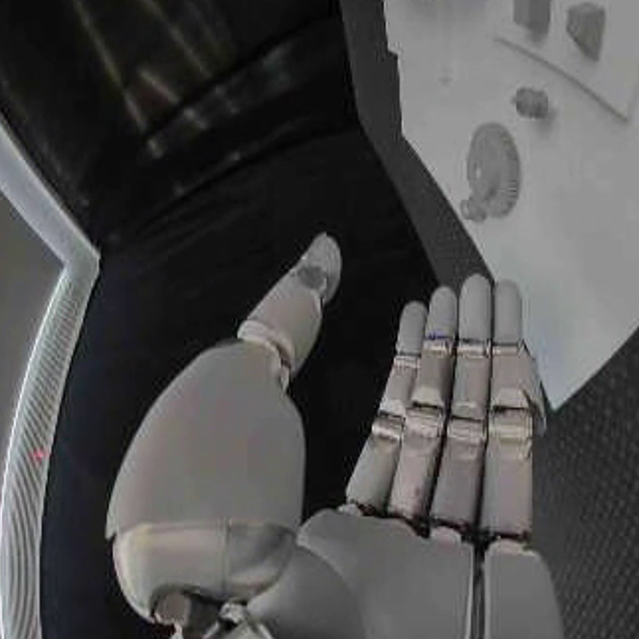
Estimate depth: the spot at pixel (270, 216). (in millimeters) I'd say 1152 mm.
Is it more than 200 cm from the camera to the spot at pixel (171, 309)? no
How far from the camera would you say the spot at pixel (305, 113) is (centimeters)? About 123.9 cm from the camera.
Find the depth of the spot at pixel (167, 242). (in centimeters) The spot at pixel (167, 242) sits about 130.9 cm away.
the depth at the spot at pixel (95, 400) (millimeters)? Roughly 975 mm.
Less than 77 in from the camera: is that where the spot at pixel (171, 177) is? yes
